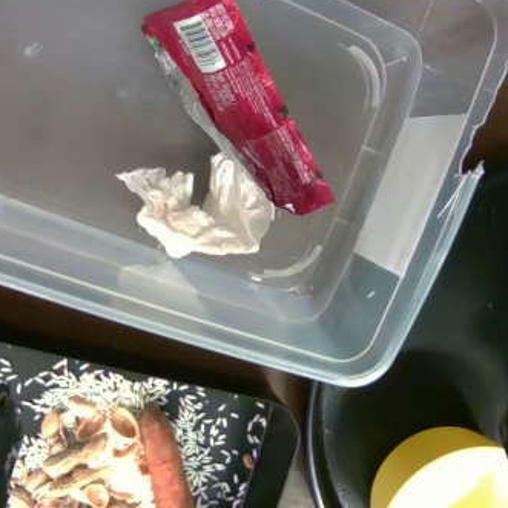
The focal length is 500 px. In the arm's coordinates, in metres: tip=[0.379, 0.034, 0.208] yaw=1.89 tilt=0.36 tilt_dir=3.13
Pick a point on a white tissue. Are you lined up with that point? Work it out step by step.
White tissue: pixel (221, 229)
Going straight down, the gripper lands at: (223, 255)
Offset right in the image ≈ -0.001 m
Offset up in the image ≈ 0.014 m
Image right, in the arm's axes = (cos(yaw), sin(yaw)) = (cos(1.89), sin(1.89)) = (-0.314, 0.949)
Image up, in the arm's axes = (-sin(yaw), cos(yaw)) = (-0.949, -0.314)
Move = offset right × image right + offset up × image up = -0.001 × (-0.314, 0.949) + 0.014 × (-0.949, -0.314) = (-0.013, -0.005) m
Target = tip + move = (0.379, 0.034) + (-0.013, -0.005) = (0.366, 0.029) m
Distance to move = √((-0.013)² + (-0.005)²) = 0.014 m
Lined up (within 0.02 m)? 0.014 < 0.02, so yes
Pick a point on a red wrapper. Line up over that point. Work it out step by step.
Red wrapper: pixel (197, 29)
Going straight down, the gripper lands at: (223, 255)
Offset right in the image ≈ -0.013 m
Offset up in the image ≈ 0.122 m
Image right, in the arm's axes = (cos(yaw), sin(yaw)) = (cos(1.89), sin(1.89)) = (-0.314, 0.949)
Image up, in the arm's axes = (-sin(yaw), cos(yaw)) = (-0.949, -0.314)
Move = offset right × image right + offset up × image up = -0.013 × (-0.314, 0.949) + 0.122 × (-0.949, -0.314) = (-0.112, -0.051) m
Target = tip + move = (0.379, 0.034) + (-0.112, -0.051) = (0.267, -0.017) m
Distance to move = √((-0.112)² + (-0.051)²) = 0.123 m
Lined up to begin with (within 0.02 m)? 0.123 ≥ 0.02, so no
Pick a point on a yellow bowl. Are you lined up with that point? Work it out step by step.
Yellow bowl: pixel (445, 468)
Going straight down, the gripper lands at: (223, 255)
Offset right in the image ≈ 0.135 m
Offset up in the image ≈ -0.134 m
Image right, in the arm's axes = (cos(yaw), sin(yaw)) = (cos(1.89), sin(1.89)) = (-0.314, 0.949)
Image up, in the arm's axes = (-sin(yaw), cos(yaw)) = (-0.949, -0.314)
Move = offset right × image right + offset up × image up = 0.135 × (-0.314, 0.949) + (-0.134) × (-0.949, -0.314) = (0.085, 0.170) m
Target = tip + move = (0.379, 0.034) + (0.085, 0.170) = (0.464, 0.204) m
Distance to move = √(0.085² + 0.170²) = 0.190 m
Lined up (within 0.02 m)? 0.190 ≥ 0.02, so no
